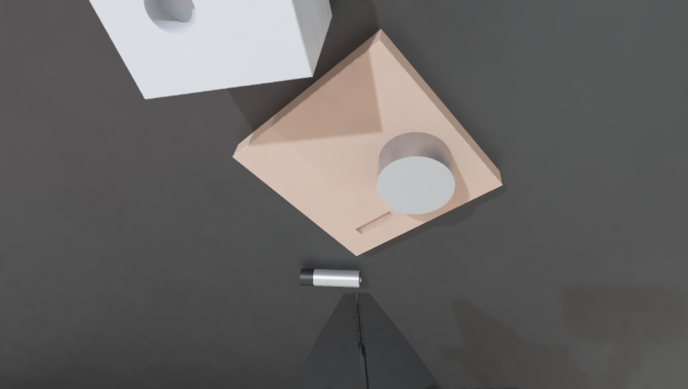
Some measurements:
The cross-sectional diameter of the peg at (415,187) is 45 millimetres.
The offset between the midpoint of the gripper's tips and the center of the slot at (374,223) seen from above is 61 millimetres.
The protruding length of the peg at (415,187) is 23 millimetres.
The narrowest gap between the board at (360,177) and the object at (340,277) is 31 millimetres.
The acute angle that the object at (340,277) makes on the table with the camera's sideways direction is 5°.
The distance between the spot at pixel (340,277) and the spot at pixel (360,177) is 115 millimetres.
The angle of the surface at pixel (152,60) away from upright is 90°.
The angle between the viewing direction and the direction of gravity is 43°.
